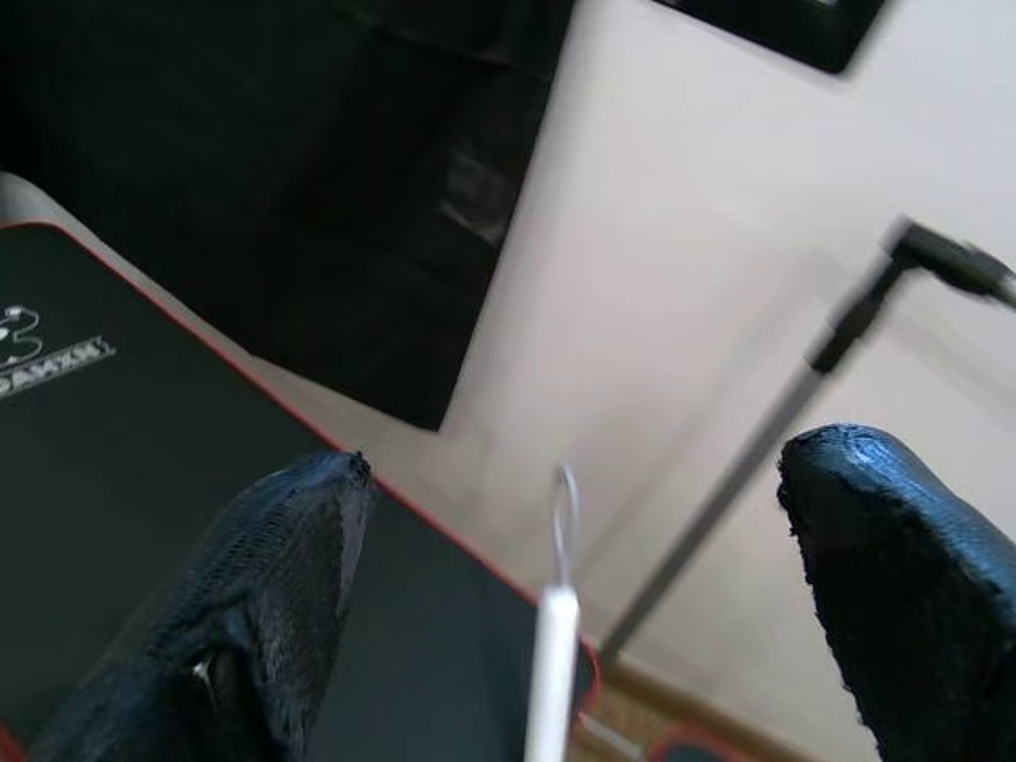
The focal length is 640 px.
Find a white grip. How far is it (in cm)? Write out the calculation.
Position in the image: (548, 675)
Endpoints: (533, 673), (574, 676)
Size in the image = sqrt((574 - 533)^2 + (676 - 673)^2) = 41 px
Real size ≈ 2.6 cm
Depth = focal length * real size / size in the image = 640 * 2.6 / 41 = 40.6 cm
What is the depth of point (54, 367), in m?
0.539
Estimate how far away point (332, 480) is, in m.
0.087
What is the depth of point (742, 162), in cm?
54.5
